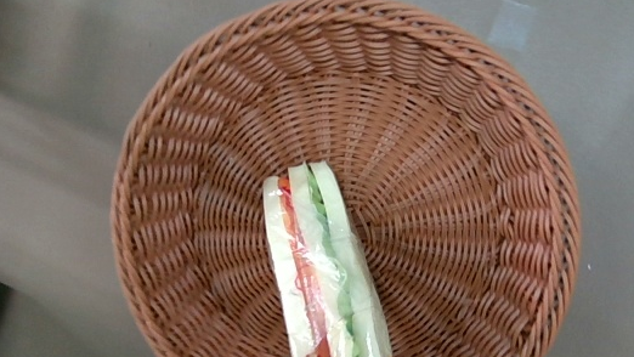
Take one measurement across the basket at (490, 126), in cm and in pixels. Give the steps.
Physical span ≈ 29.0 cm
Edges: (154, 350), (533, 97)
Span in pixels = √((533 - 154)² + (350 - 97)²) = 456 px
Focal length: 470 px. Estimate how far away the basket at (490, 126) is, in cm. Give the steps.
Depth = focal length × physical span / span in pixels = 470 × 29.0 / 456 = 29.9 cm
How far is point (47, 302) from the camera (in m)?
0.384
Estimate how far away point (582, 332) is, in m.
0.344
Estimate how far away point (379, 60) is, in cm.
29.9
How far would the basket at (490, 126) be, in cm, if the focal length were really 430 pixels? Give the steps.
Depth = focal length × physical span / span in pixels = 430 × 29.0 / 456 = 27.3 cm
